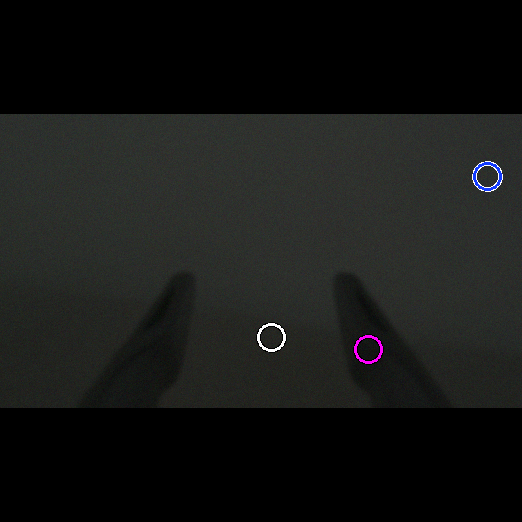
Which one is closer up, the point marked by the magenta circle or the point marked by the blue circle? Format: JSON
{"value": "point marked by the magenta circle"}
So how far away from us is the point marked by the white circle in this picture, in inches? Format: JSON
{"value_in": 16.4}
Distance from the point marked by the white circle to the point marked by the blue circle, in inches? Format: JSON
{"value_in": 14.3}
